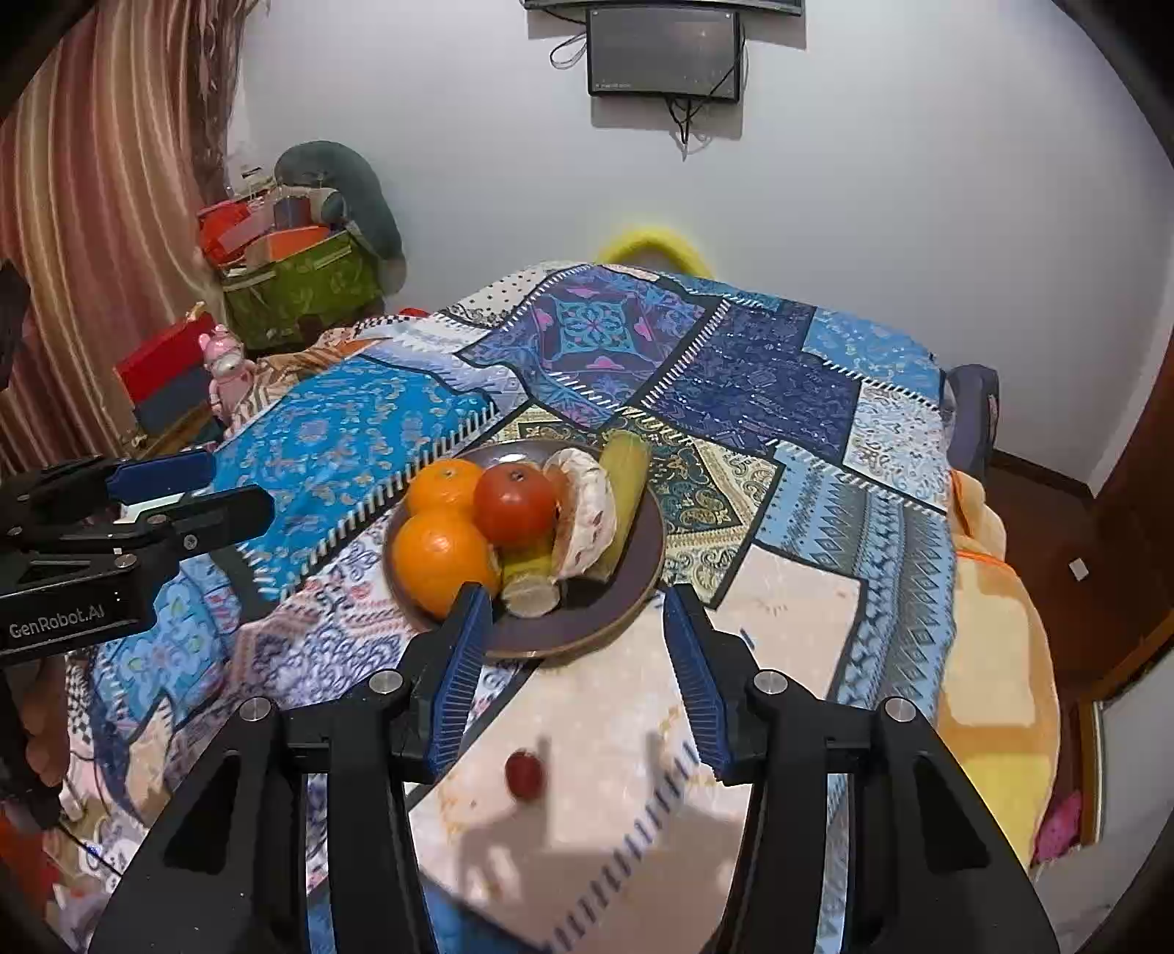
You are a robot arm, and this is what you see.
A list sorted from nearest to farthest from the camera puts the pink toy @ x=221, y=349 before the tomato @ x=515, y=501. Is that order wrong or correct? wrong
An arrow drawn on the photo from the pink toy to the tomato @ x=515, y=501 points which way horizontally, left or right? right
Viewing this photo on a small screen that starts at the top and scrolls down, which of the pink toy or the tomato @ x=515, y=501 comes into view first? the pink toy
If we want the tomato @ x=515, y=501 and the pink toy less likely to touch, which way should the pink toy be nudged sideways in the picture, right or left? left
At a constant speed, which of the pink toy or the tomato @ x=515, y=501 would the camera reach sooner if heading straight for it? the tomato
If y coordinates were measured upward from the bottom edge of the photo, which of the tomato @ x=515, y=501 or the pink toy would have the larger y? the pink toy
